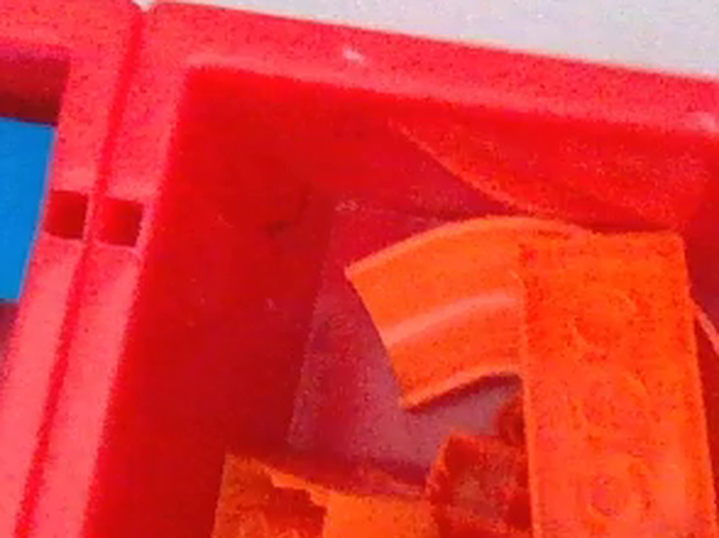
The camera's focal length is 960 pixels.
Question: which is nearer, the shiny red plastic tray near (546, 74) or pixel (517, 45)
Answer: shiny red plastic tray near (546, 74)

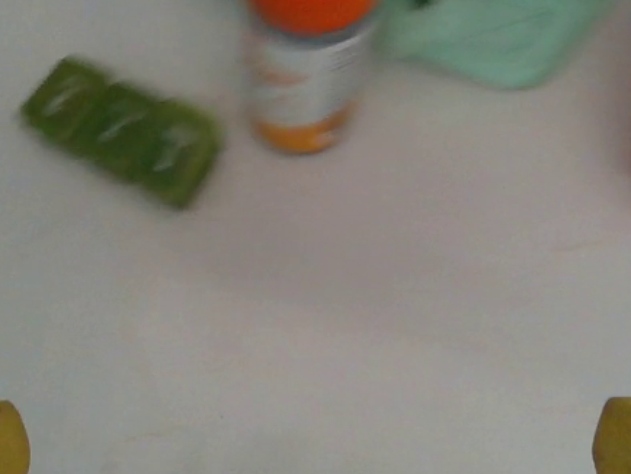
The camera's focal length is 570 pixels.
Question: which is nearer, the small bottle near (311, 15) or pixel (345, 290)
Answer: small bottle near (311, 15)

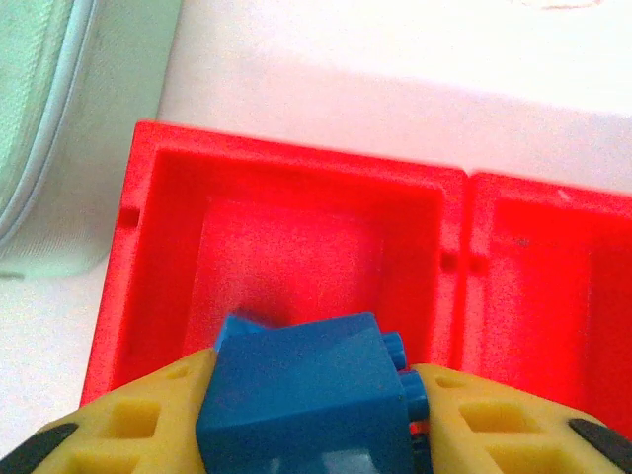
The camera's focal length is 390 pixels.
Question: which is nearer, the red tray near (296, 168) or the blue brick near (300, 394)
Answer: blue brick

